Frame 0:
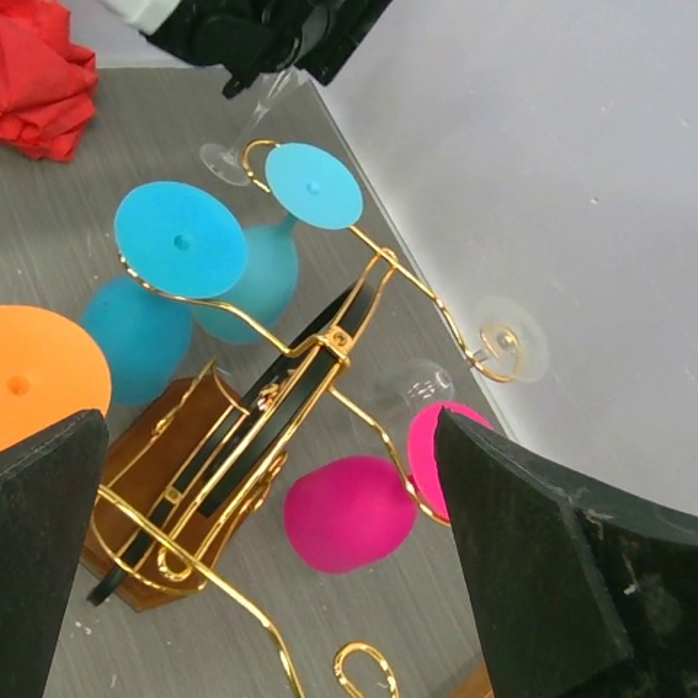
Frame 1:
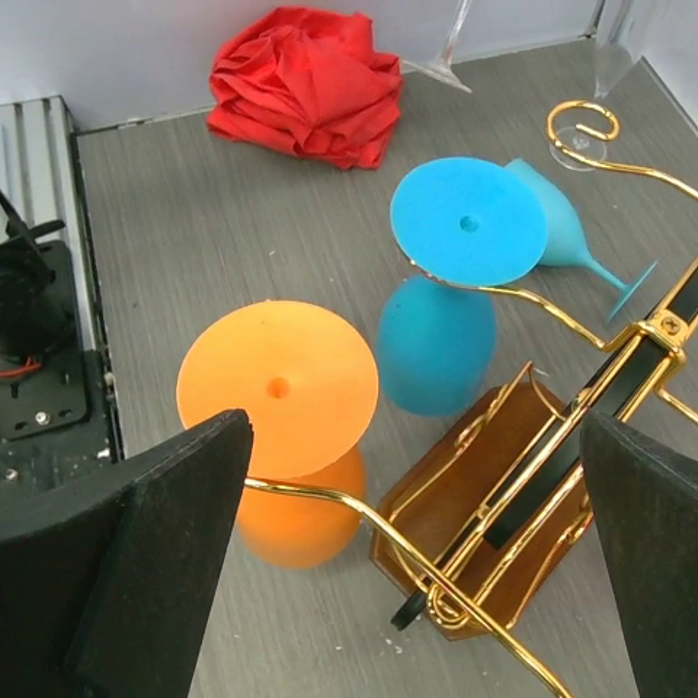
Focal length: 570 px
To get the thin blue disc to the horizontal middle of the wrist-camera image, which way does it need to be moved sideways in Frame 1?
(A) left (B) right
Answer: A
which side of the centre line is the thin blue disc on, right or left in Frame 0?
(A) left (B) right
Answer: A
